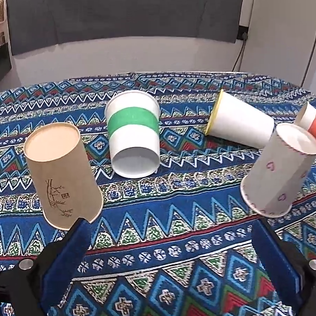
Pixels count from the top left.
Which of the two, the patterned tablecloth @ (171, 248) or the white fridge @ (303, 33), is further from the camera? It's the white fridge.
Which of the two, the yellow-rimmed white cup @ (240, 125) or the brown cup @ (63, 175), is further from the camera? It's the yellow-rimmed white cup.
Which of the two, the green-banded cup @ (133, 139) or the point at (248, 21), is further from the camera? It's the point at (248, 21).
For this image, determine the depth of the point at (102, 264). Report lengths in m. Depth: 0.169m.
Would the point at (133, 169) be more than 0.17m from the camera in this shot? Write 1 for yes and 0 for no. 1
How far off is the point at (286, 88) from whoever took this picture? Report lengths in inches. It's 20.7in away.
